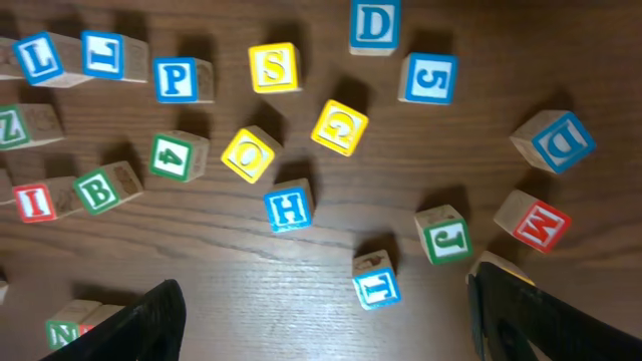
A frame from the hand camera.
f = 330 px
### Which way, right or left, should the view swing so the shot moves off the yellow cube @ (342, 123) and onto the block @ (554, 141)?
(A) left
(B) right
(B) right

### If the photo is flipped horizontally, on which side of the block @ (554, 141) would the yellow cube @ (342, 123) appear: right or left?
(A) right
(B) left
(A) right

